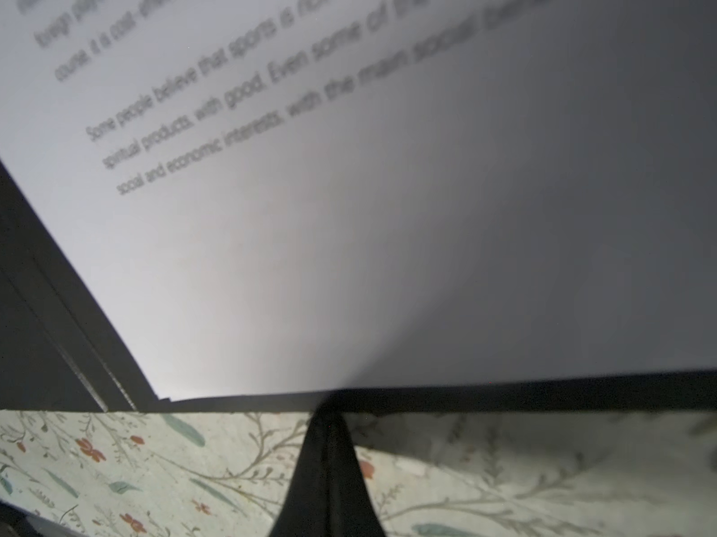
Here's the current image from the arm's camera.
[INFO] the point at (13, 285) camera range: 10 centimetres
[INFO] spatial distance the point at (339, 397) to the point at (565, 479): 6 centimetres
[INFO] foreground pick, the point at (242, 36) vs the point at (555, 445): The point at (242, 36)
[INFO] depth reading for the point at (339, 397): 9 centimetres
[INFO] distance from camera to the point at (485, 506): 10 centimetres
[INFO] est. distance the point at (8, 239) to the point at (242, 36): 11 centimetres
